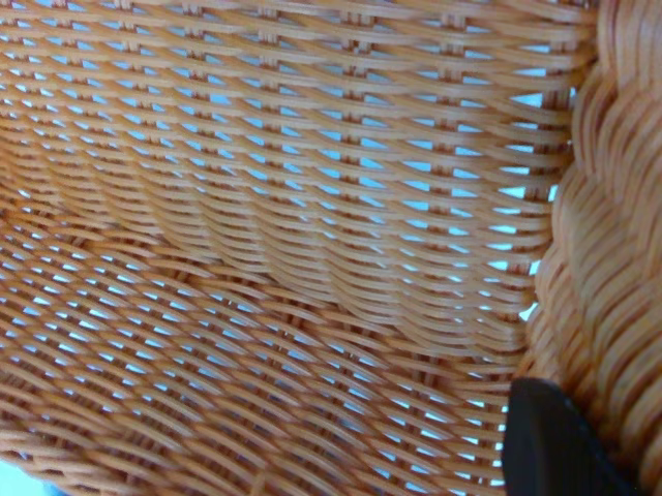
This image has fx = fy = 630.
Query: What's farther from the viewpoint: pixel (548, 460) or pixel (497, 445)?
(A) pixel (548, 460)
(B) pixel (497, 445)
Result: B
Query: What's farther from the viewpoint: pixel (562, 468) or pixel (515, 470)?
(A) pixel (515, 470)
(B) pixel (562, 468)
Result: A
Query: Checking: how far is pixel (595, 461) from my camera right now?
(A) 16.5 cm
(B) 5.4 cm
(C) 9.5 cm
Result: C
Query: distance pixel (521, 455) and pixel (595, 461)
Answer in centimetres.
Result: 1.5 cm
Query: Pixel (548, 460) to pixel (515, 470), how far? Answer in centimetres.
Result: 2.0 cm
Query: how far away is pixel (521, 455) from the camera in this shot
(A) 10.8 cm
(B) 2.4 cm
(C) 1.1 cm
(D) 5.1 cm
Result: A
